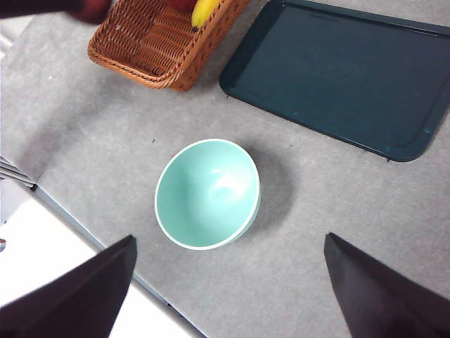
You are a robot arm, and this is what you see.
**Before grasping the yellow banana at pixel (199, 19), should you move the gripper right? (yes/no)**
No.

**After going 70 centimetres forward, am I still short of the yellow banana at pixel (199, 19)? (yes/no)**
No.

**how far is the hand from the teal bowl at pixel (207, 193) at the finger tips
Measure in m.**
0.266

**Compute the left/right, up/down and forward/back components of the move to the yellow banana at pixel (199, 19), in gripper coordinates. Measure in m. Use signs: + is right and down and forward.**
[-0.043, -0.104, 0.374]

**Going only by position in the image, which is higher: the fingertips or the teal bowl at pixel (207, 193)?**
The teal bowl at pixel (207, 193).

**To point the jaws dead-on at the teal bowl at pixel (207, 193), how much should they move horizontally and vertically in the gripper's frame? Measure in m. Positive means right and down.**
[-0.029, 0.098]

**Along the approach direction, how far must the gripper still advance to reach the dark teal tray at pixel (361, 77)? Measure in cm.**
27.5

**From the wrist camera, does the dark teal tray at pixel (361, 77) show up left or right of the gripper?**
right

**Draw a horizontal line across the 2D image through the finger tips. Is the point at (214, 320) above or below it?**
Below.

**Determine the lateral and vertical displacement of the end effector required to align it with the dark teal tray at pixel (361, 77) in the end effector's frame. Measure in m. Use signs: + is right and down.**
[0.151, -0.036]

